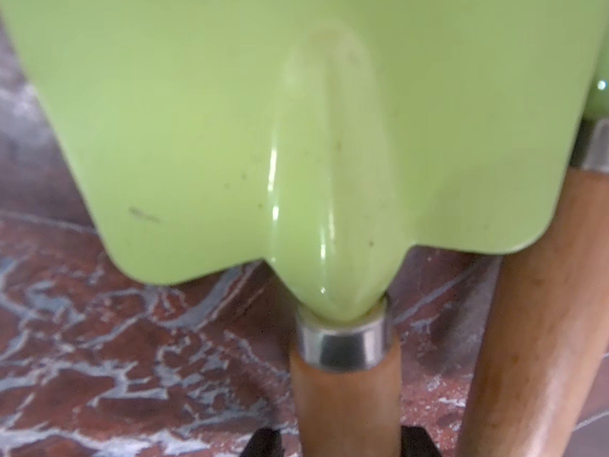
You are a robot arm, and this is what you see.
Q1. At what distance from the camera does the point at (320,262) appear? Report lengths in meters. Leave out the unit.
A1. 0.061

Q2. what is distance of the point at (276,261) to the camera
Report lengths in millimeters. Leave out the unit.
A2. 64

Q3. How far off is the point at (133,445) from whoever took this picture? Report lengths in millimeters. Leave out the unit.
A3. 93

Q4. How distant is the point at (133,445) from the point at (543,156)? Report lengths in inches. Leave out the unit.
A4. 4.3

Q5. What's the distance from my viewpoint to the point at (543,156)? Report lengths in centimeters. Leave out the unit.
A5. 5.2

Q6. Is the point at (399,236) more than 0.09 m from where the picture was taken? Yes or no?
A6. No

